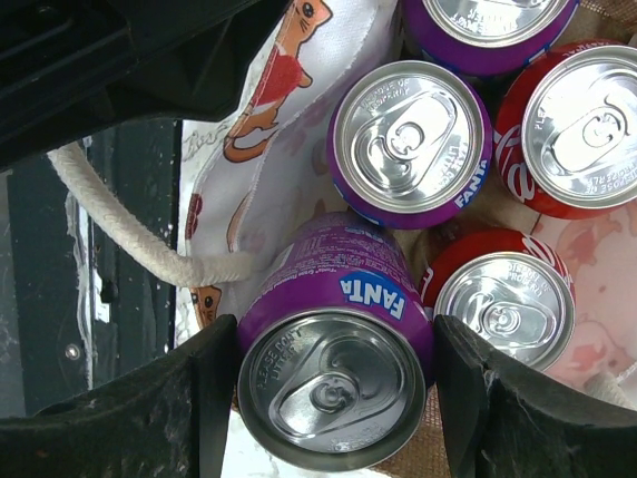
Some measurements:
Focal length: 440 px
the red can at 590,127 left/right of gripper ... right
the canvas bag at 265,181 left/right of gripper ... left
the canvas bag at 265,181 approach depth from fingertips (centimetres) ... 5.7
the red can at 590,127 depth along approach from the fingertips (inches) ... 1.9
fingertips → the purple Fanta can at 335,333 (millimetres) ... 33
